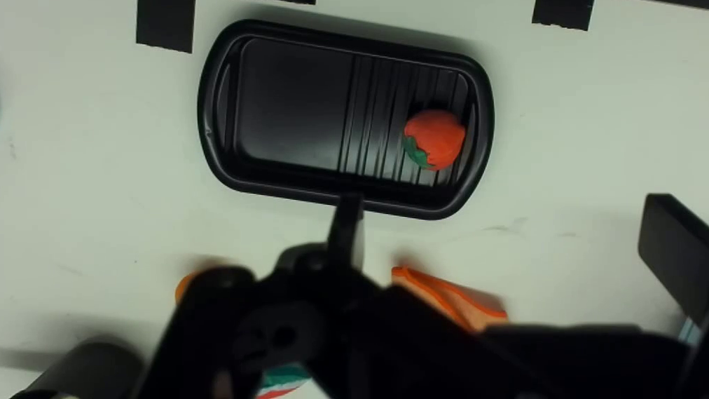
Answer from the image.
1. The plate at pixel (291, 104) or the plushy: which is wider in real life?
The plate
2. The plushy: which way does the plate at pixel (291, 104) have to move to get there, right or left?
Right
